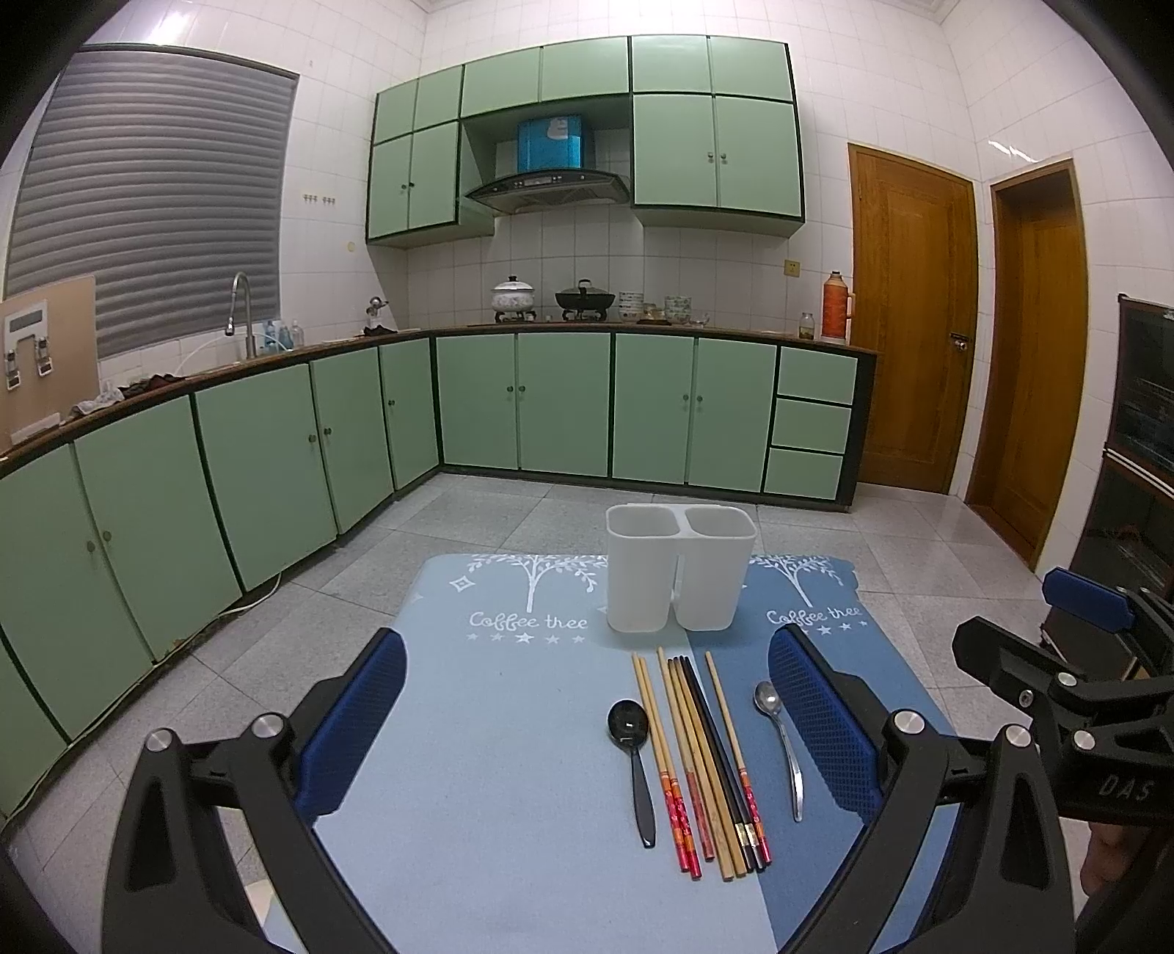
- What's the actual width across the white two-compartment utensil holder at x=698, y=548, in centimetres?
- 14.3 centimetres.
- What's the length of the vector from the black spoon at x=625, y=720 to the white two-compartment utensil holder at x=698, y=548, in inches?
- 7.0 inches.
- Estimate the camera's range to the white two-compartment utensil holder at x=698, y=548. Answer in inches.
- 16.9 inches.
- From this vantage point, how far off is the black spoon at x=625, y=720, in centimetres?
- 34.9 centimetres.
